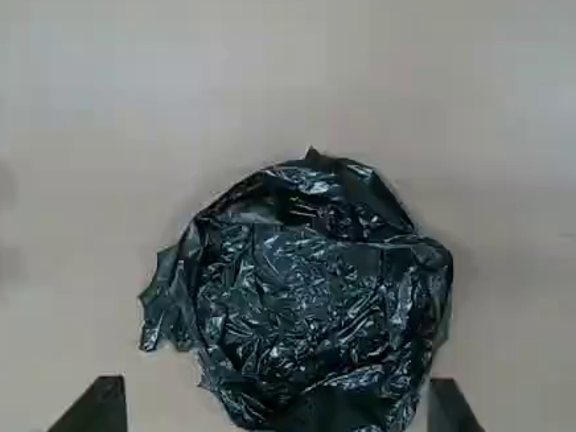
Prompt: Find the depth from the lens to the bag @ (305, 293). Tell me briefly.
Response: 64.7 centimetres.

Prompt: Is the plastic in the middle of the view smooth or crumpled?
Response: It is crumpled, with wrinkles all over it.

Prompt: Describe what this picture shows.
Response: A crumpled, shiny black plastic bag lies on a plain pale surface, with the dark tips of a gripper visible at the bottom left and bottom right.

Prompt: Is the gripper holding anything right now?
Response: No, its two fingers are apart and don't appear to be gripping anything.

